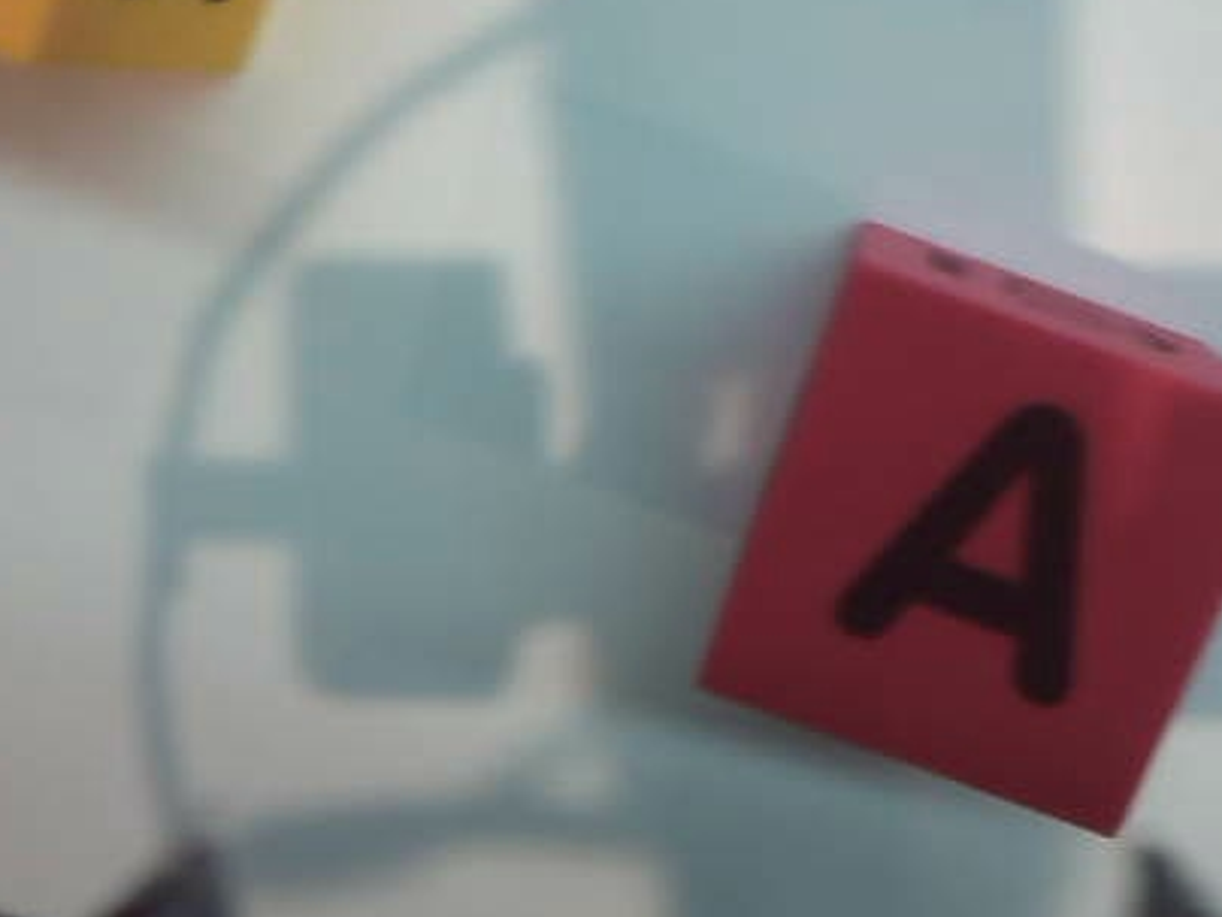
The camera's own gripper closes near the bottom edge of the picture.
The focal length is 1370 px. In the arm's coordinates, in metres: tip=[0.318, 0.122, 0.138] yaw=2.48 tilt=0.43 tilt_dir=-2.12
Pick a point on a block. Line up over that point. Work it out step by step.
Block: at (1023, 482)
Where the gripper would land: (758, 611)
Offset right in the image ≈ 0.029 m
Offset up in the image ≈ 0.016 m
Image right, in the arm's axes = (cos(yaw), sin(yaw)) = (cos(2.48), sin(2.48)) = (-0.789, 0.614)
Image up, in the arm's axes = (-sin(yaw), cos(yaw)) = (-0.614, -0.789)
Move = offset right × image right + offset up × image up = 0.029 × (-0.789, 0.614) + 0.016 × (-0.614, -0.789) = (-0.033, 0.005) m
New position = tip + move = (0.318, 0.122) + (-0.033, 0.005) = (0.285, 0.127) m
Length of the move = √((-0.033)² + 0.005²) = 0.033 m
Lined up before moving (within 0.02 m)? 0.033 ≥ 0.02, so no
